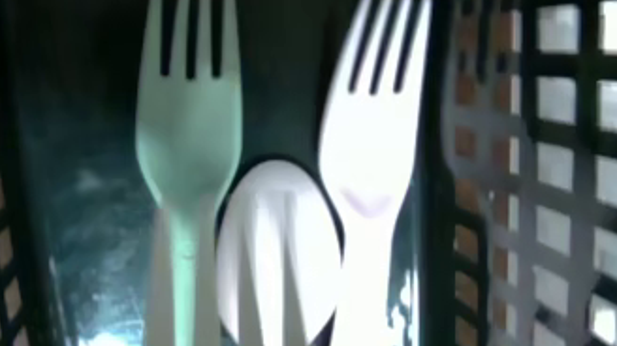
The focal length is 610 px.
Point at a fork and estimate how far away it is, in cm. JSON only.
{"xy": [189, 108], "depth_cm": 14.0}
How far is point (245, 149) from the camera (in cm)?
15.5
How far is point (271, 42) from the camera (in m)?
0.149
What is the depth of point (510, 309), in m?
0.132
